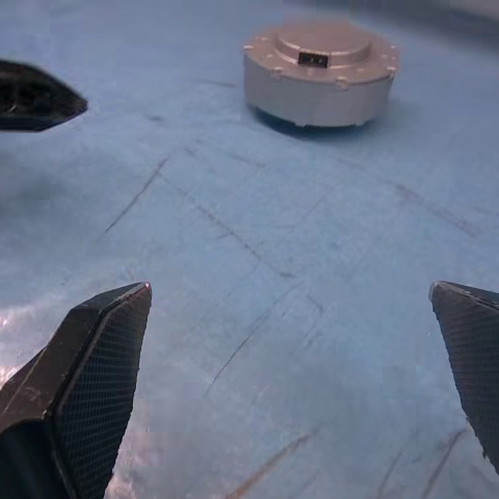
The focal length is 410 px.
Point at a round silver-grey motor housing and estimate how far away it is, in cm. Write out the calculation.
Pixel: (324, 73)
Endpoints: (244, 74), (394, 74)
Size in the image = 394 - 244 = 150 px
Real size ≈ 8.6 cm
Distance = focal length * real size / size in the image = 410 * 8.6 / 150 = 23.5 cm
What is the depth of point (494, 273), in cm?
17.7
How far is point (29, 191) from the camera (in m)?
0.199
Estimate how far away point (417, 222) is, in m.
0.198
